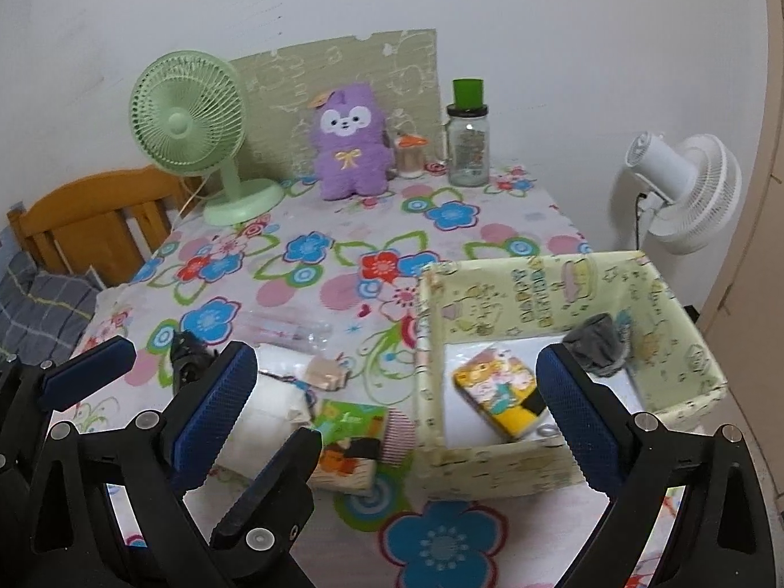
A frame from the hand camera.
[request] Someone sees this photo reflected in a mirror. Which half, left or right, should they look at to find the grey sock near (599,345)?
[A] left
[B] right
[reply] A
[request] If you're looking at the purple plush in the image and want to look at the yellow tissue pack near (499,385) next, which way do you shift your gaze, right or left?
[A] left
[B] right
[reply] B
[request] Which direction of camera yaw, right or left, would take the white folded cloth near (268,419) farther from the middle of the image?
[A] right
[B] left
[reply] A
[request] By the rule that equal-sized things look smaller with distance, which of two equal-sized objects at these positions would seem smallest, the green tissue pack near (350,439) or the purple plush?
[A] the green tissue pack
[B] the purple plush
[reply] B
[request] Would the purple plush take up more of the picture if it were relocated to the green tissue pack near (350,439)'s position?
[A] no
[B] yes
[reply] B
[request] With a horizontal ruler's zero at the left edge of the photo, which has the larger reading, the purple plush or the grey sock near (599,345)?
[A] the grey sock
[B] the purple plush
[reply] A
